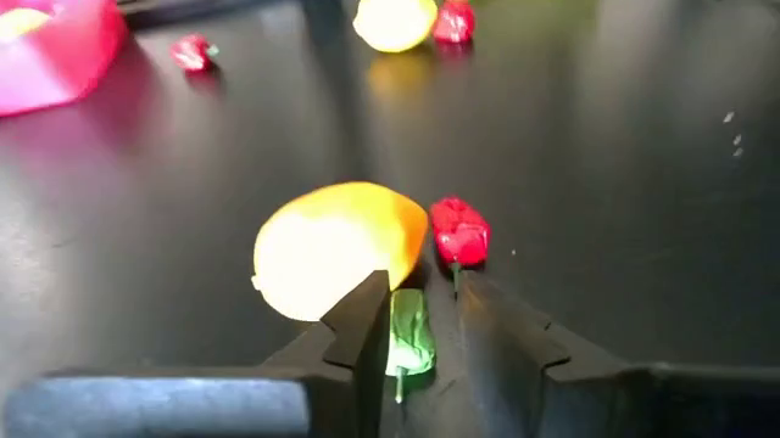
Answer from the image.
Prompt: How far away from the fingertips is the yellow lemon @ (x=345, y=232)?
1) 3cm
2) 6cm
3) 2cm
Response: 2

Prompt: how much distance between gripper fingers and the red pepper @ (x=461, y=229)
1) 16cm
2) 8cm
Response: 2

